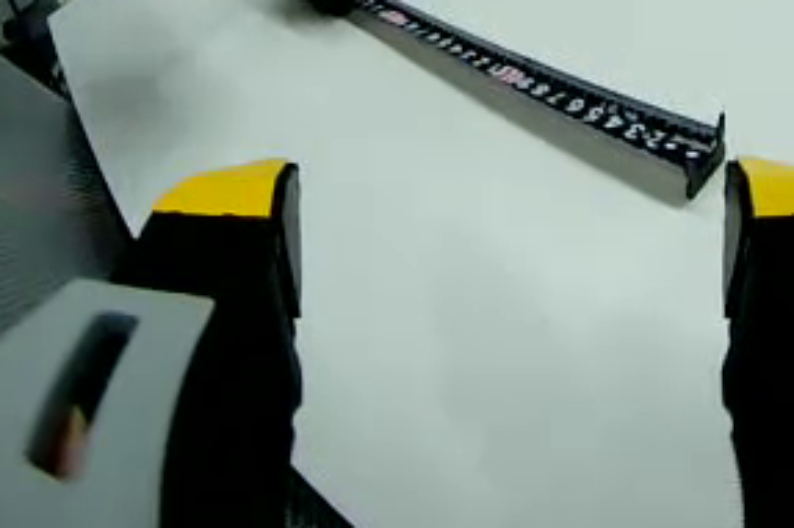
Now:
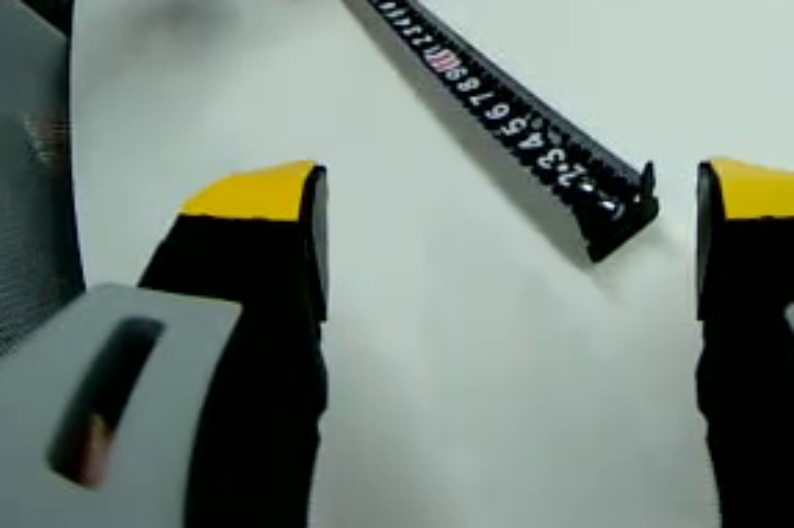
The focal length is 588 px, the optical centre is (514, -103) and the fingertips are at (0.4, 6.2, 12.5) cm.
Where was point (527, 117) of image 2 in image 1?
[602, 105]
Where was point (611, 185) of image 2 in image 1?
[691, 137]
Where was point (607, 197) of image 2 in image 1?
[689, 147]
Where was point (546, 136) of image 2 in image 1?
[624, 116]
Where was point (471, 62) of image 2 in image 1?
[534, 72]
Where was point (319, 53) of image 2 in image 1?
[371, 87]
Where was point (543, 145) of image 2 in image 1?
[623, 123]
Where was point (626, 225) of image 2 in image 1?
[708, 168]
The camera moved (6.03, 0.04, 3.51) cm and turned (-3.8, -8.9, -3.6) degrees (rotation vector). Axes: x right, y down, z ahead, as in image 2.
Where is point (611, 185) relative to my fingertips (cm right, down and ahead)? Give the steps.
Match in image 1: (691, 137)
Lens distortion: too large to triangulate
Estimated depth ≈ 14.1 cm
Right of the camera ≈ 2.6 cm
Down from the camera ≈ 7.6 cm
Offset = (right, down, depth) - fingertips = (2.6, 7.6, 14.1) - (0.4, 6.2, 12.5) = (2.2, 1.4, 1.6) cm
Between the fingers? no
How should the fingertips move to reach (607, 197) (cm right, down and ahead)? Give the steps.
Match in image 1: (689, 147)
Lens distortion: too large to triangulate
Estimated depth ≈ 13.8 cm
Right of the camera ≈ 2.4 cm
Down from the camera ≈ 7.9 cm
Offset = (right, down, depth) - fingertips = (2.4, 7.9, 13.8) - (0.4, 6.2, 12.5) = (2.0, 1.7, 1.3) cm
Between the fingers? maybe
